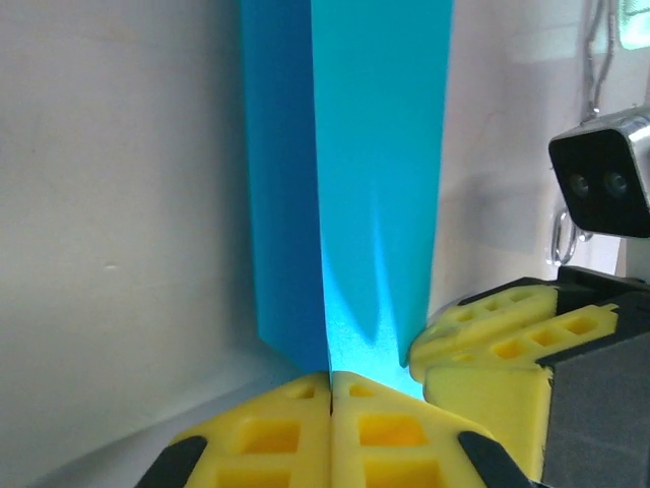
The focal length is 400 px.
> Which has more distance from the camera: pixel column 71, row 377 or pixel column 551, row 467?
pixel column 551, row 467
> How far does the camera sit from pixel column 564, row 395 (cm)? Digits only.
11.1
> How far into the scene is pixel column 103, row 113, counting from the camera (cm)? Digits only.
7.3
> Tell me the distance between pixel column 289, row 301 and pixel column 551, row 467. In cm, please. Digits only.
9.2
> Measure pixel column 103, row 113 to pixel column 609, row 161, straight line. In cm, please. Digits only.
15.9
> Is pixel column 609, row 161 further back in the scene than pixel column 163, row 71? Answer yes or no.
Yes
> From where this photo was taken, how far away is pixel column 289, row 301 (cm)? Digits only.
9.0
